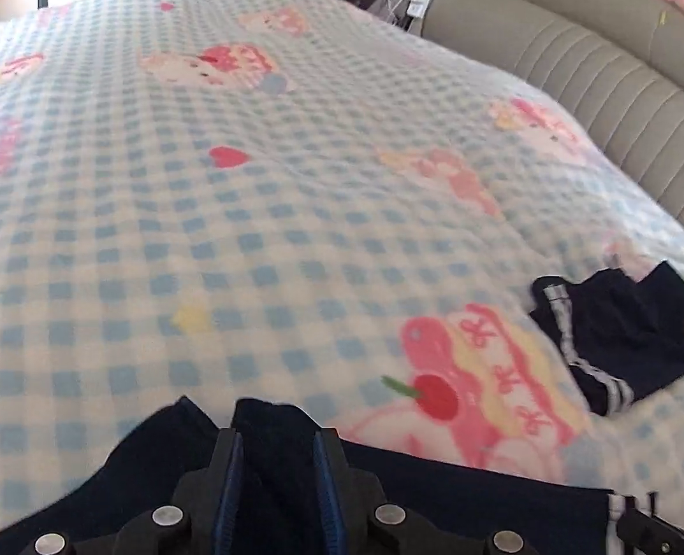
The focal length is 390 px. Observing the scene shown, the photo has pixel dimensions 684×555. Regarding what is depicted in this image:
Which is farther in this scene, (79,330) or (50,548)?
(79,330)

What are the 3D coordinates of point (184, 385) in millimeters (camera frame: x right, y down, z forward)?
(-75, 51, 172)

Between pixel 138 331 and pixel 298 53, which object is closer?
pixel 138 331

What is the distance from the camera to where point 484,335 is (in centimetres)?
26.2

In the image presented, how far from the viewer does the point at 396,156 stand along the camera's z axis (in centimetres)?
43.4

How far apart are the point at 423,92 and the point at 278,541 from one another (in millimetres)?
633

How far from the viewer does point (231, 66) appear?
0.536m

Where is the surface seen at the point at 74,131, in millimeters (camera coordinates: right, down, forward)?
(-264, -165, 318)

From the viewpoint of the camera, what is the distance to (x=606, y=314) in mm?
304

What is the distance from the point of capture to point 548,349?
270 millimetres

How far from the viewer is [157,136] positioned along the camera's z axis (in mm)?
336

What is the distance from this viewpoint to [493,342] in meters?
0.259

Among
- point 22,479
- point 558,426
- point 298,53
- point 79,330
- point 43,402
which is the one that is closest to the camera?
point 22,479

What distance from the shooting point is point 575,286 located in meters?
0.330

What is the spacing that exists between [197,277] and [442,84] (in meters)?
0.570

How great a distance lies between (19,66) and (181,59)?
0.946 ft

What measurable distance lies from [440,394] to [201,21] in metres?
0.787

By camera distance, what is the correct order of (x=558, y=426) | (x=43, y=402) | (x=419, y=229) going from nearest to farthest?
(x=43, y=402) < (x=558, y=426) < (x=419, y=229)

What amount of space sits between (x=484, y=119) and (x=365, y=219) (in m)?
0.360

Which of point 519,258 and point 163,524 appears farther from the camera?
point 519,258

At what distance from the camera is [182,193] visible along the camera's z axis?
0.914 ft

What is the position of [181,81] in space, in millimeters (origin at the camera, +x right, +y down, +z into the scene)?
(-198, -271, 448)

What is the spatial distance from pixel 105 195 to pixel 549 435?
353 millimetres
